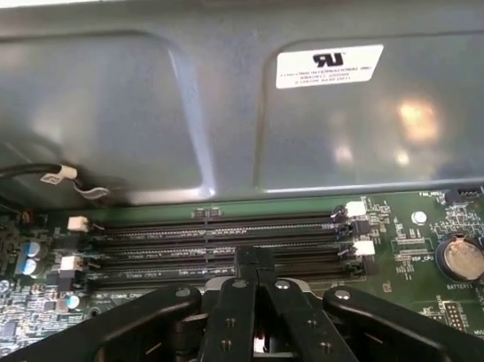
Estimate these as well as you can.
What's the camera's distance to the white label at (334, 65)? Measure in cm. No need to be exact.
approx. 10 centimetres
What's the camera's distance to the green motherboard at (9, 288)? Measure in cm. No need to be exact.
approx. 19 centimetres
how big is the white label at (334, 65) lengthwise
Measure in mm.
approx. 30 millimetres
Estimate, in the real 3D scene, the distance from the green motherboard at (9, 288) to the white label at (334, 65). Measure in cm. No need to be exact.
approx. 20 centimetres
